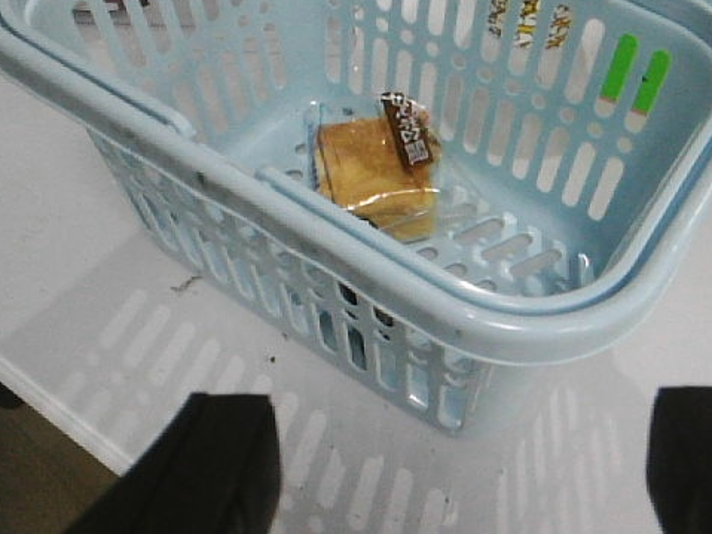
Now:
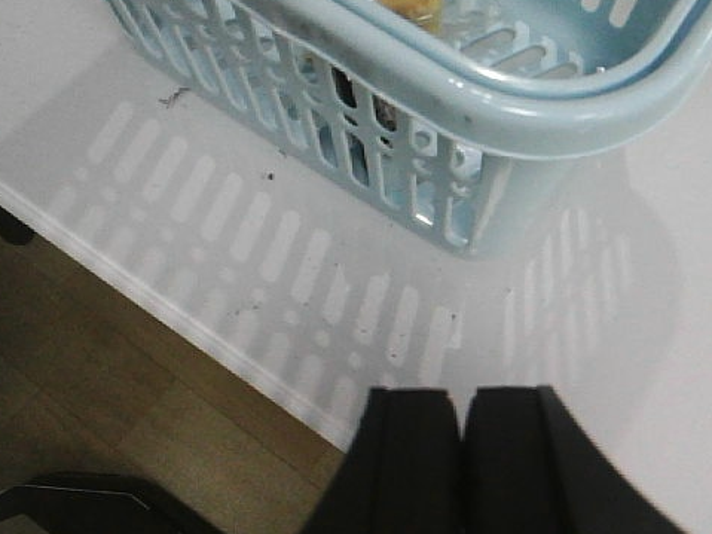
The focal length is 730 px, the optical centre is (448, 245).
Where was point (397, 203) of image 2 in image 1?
[393, 386]
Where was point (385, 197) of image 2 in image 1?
[381, 380]
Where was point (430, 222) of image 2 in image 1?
[424, 403]
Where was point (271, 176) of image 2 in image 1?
[273, 359]
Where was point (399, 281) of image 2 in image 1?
[393, 464]
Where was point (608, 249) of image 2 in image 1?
[597, 429]
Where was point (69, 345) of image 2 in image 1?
[49, 515]
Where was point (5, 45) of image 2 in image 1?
[31, 237]
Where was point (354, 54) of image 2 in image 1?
[358, 275]
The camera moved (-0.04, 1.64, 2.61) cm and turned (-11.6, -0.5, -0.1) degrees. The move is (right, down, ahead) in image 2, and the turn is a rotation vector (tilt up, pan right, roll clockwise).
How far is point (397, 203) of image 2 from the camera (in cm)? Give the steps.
Same point in image 1: (393, 386)
Lens distortion: small
Corrected for the turn = (393, 386) rotated by (11.6, 0.5, 0.1) degrees = (400, 236)
Shift in y = 236 - 203 = 33 px
Pixels from centre = 236 - 245 = -9 px
Depth = (focal length * move down - pixels from centre * move ahead) / shift = (730 * 1.64 - (-9) * 2.61) / 33 = (1197.2 - (-23.49)) / 33 = 1220.69 / 33 = 37.0 cm
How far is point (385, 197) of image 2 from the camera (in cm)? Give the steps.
Same point in image 1: (381, 380)
Lens distortion: small
Corrected for the turn = (381, 380) rotated by (11.6, 0.5, 0.1) degrees = (388, 231)
Shift in y = 231 - 197 = 34 px
Pixels from centre = 231 - 245 = -14 px
Depth = (focal length * move down - pixels from centre * move ahead) / shift = (730 * 1.64 - (-14) * 2.61) / 34 = (1197.2 - (-36.54)) / 34 = 1233.74 / 34 = 36.3 cm
